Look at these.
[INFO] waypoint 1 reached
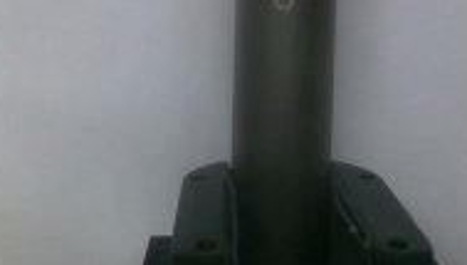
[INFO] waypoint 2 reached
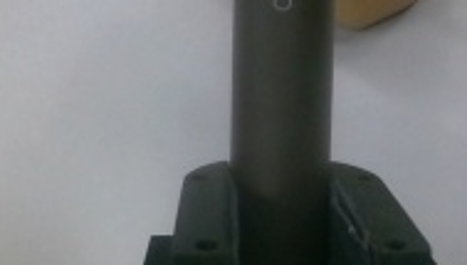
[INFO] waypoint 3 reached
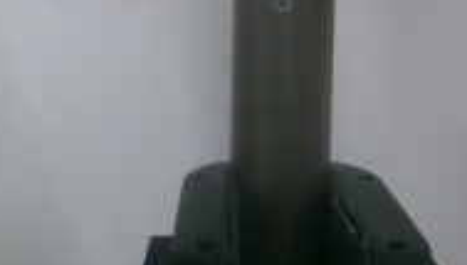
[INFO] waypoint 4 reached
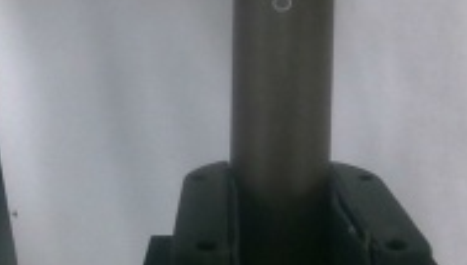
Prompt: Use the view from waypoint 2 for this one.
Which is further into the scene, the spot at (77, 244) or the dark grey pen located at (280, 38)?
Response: the spot at (77, 244)

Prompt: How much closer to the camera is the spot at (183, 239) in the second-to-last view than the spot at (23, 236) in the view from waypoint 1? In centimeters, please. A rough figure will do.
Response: 4 cm

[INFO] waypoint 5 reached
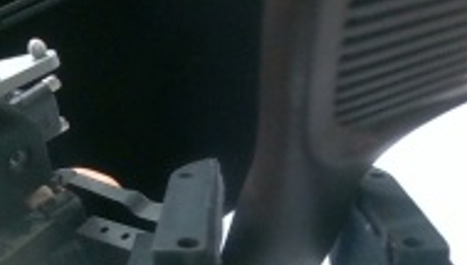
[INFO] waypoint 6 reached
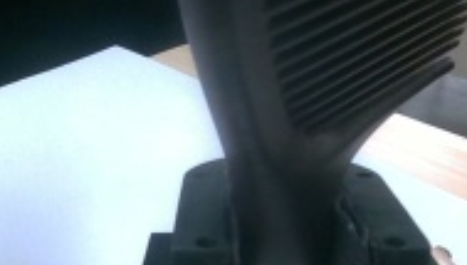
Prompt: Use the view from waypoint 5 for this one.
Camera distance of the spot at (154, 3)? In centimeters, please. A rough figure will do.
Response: 122 cm

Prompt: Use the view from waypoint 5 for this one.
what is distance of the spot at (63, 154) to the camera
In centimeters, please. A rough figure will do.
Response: 111 cm

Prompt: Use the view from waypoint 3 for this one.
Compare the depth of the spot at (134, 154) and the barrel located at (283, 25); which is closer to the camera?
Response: the barrel located at (283, 25)

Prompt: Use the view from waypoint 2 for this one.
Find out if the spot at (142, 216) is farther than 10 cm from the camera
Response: yep

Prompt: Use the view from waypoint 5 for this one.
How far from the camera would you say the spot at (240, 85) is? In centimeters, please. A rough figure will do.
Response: 131 cm

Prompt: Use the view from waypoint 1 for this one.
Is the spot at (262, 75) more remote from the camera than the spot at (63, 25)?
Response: nope

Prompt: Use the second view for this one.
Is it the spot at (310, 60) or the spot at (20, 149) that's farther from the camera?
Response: the spot at (20, 149)

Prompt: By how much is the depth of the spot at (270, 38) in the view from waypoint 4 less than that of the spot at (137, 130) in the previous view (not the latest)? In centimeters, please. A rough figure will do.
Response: 110 cm

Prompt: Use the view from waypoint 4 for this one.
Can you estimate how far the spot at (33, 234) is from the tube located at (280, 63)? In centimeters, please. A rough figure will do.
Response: 12 cm

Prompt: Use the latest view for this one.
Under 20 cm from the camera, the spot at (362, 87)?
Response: yep

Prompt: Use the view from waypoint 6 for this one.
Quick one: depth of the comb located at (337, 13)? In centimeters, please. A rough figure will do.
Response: 7 cm

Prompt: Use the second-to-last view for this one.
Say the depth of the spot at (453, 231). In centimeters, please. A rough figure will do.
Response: 32 cm

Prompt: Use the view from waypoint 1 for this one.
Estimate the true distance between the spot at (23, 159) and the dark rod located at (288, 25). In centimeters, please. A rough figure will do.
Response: 7 cm

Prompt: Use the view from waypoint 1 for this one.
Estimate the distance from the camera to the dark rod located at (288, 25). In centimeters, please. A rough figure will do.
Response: 8 cm

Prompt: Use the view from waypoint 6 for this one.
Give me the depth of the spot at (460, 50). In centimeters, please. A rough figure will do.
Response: 142 cm

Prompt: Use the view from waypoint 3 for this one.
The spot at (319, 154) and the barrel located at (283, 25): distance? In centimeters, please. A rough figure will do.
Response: 2 cm

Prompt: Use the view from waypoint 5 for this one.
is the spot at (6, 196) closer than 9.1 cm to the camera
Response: nope

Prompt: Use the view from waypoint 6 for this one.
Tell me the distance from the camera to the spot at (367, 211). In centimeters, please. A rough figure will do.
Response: 9 cm

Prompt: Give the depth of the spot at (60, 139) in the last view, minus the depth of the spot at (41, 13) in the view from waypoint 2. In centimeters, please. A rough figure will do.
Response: 12 cm

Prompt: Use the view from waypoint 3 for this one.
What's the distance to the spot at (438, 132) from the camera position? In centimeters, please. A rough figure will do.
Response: 16 cm

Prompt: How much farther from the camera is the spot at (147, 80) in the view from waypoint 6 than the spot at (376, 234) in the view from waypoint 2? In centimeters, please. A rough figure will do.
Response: 40 cm

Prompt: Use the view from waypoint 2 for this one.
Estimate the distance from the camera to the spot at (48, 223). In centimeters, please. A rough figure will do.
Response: 21 cm

